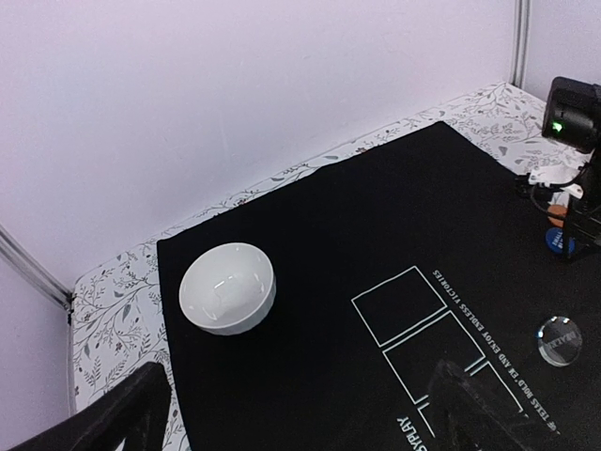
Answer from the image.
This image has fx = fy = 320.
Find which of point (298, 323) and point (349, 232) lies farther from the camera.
Point (349, 232) is further.

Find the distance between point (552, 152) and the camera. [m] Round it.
Roughly 0.46 meters.

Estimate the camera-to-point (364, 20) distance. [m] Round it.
Around 0.45 meters.

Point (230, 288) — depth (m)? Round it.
Roughly 0.40 meters from the viewpoint.

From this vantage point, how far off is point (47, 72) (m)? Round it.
The depth is 0.31 meters.

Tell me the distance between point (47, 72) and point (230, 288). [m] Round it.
0.39 meters

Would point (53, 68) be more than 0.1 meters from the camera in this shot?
yep

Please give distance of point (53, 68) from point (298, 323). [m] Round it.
~0.47 meters

